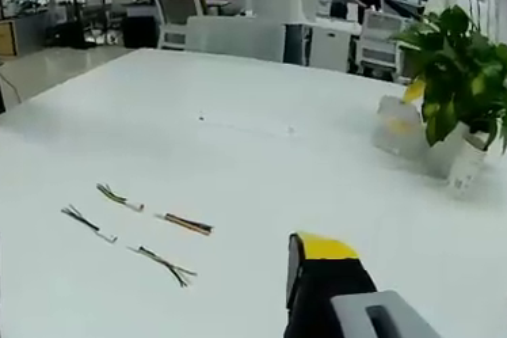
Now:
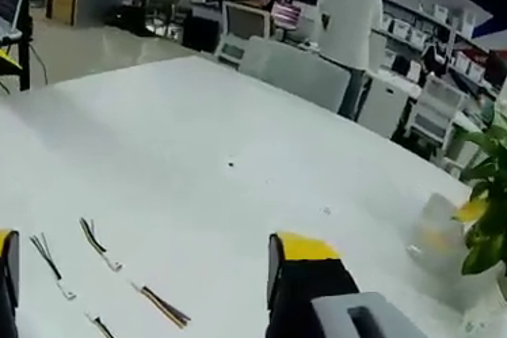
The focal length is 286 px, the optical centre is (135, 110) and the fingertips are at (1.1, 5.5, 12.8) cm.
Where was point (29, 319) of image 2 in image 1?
[85, 267]
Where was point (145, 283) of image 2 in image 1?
[167, 212]
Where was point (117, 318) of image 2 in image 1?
[156, 242]
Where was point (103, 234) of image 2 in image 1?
[119, 189]
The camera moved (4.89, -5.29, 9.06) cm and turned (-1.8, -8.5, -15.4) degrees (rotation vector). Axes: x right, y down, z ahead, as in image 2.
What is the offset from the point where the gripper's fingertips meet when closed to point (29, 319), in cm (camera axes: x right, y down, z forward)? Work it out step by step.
Same point in image 1: (85, 267)
Lens distortion: too large to triangulate
Estimated depth: about 21.9 cm
Right of the camera: about -10.9 cm
Down from the camera: about 21.3 cm
From the fingertips = (right, down, depth) - fingertips = (-10.9, 21.3, 21.9) - (1.1, 5.5, 12.8) = (-12.0, 15.8, 9.1) cm
Between the fingers? no
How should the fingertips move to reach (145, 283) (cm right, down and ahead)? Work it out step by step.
Same point in image 1: (167, 212)
Lens distortion: too large to triangulate
Estimated depth: about 28.3 cm
Right of the camera: about 1.1 cm
Down from the camera: about 19.7 cm
From the fingertips = (right, down, depth) - fingertips = (1.1, 19.7, 28.3) - (1.1, 5.5, 12.8) = (0.0, 14.2, 15.5) cm
Between the fingers? no
